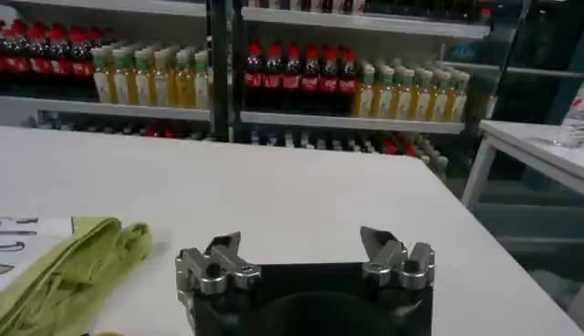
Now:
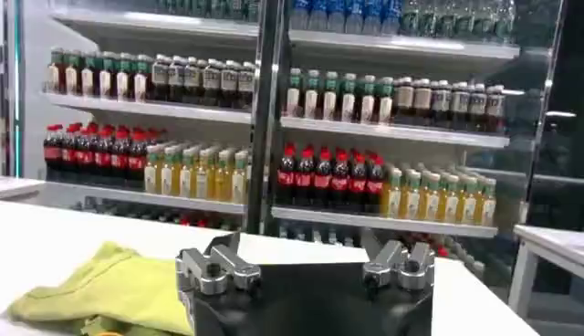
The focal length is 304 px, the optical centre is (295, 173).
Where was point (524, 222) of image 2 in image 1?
[490, 117]
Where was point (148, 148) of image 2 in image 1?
[93, 51]
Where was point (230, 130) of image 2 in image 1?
[184, 25]
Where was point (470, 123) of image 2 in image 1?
[451, 11]
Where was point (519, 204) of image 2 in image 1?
[489, 99]
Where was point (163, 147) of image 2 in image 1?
[111, 49]
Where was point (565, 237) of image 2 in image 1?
[525, 131]
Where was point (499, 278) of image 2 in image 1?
[459, 169]
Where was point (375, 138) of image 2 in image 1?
[348, 30]
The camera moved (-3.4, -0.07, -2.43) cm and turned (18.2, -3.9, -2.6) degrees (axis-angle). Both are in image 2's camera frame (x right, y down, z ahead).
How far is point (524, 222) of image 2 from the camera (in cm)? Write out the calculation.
Match in image 1: (490, 117)
Lens distortion: small
Corrected for the turn = (490, 117) rotated by (-18.2, 3.9, 2.6) degrees = (520, 224)
Disparity in x = 520 − 524 = -4 px, too small to triangulate
Estimated depth ≈ 107.3 cm
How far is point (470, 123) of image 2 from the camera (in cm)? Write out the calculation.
Match in image 1: (451, 11)
Lens distortion: small
Corrected for the turn = (451, 11) rotated by (-18.2, 3.9, 2.6) degrees = (465, 124)
Disparity in x = 465 − 470 = -5 px, too small to triangulate
Estimated depth ≈ 120.3 cm
